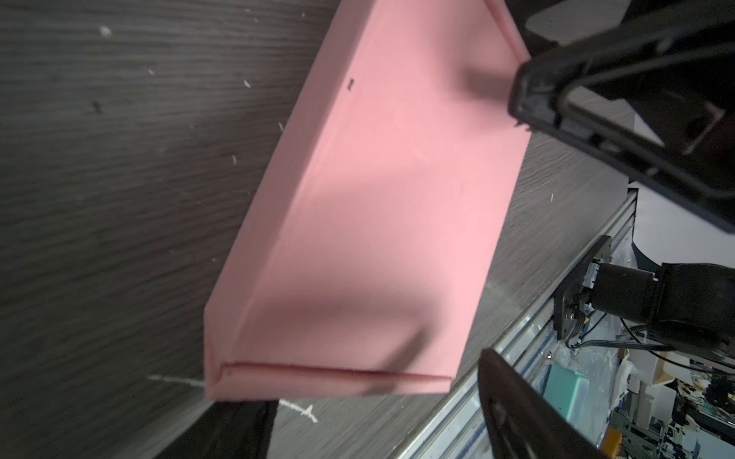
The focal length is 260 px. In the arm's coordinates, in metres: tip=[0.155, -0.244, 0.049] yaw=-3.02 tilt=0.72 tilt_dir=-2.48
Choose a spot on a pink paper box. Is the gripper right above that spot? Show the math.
Pink paper box: at (340, 308)
Spot straight below the gripper: (374, 367)
Error right in the picture ≈ -0.015 m
Error up in the picture ≈ 0.026 m
Picture right, in the arm's axes = (cos(yaw), sin(yaw)) = (cos(-3.02), sin(-3.02)) = (-0.993, -0.121)
Picture up, in the arm's axes = (-sin(yaw), cos(yaw)) = (0.121, -0.993)
Move = error right × picture right + error up × picture up = -0.015 × (-0.993, -0.121) + 0.026 × (0.121, -0.993) = (0.018, -0.024) m
New position = tip + move = (0.155, -0.244) + (0.018, -0.024) = (0.173, -0.268) m
Distance to move = √(0.018² + (-0.024)²) = 0.030 m
Lined up (within 0.02 m)? 0.030 ≥ 0.02, so no
